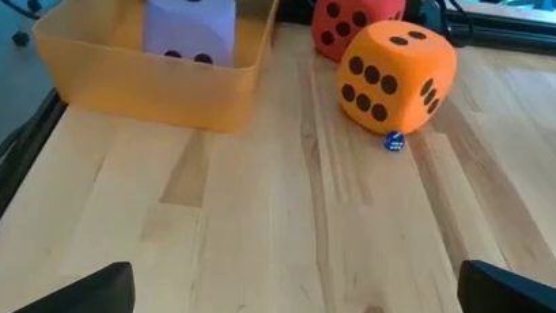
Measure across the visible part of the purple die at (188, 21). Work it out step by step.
Real size ≈ 8.0 cm
Opposite edges: (144, 16), (234, 28)
Size in the image = √((234 − 144)² + (28 − 16)²) = 91 px
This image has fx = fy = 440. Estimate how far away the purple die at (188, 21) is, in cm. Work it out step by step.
Depth = focal length × real size / size in the image = 440 × 8.0 / 91 = 38.7 cm
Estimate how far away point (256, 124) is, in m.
0.409
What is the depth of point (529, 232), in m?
0.348
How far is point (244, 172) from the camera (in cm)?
36.0
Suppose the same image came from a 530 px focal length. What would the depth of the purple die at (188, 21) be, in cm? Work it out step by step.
Depth = focal length × real size / size in the image = 530 × 8.0 / 91 = 46.6 cm
